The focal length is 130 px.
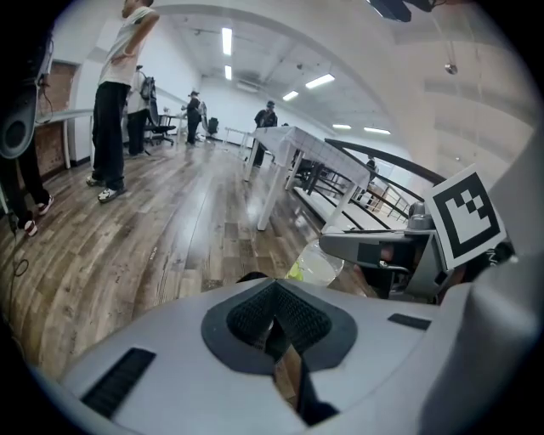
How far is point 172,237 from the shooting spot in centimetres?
64.8

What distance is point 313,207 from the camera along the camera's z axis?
168.3 centimetres

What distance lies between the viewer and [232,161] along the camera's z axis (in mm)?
2621

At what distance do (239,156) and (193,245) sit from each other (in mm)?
3306

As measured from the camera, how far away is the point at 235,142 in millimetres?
5673

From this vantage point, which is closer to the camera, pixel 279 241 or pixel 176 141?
pixel 279 241

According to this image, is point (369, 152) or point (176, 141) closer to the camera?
point (369, 152)

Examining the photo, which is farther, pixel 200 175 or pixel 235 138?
pixel 235 138

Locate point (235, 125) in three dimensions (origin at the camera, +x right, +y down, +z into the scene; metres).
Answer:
(-1.796, -4.179, 5.039)

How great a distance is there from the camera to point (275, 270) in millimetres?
732

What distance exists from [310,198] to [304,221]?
643 millimetres

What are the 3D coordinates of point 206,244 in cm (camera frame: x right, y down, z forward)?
(-40.6, 16.9, 71.6)

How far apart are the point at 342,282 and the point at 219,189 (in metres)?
1.442

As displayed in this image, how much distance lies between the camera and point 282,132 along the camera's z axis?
2.323 feet

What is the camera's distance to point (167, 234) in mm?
650

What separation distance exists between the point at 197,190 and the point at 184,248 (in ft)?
2.461

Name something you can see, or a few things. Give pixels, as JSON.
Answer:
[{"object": "bottle", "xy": [319, 266]}]

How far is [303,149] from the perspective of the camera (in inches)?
27.08
